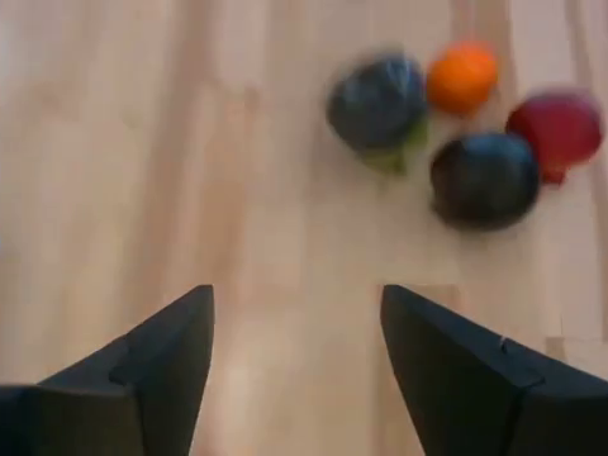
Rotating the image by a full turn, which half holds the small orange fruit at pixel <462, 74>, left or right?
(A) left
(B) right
(B) right
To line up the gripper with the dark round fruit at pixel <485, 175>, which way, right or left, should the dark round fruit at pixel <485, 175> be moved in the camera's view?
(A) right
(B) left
(B) left
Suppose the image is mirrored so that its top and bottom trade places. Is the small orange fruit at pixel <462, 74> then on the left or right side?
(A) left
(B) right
(B) right
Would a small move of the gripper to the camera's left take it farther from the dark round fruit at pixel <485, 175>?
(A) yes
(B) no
(A) yes
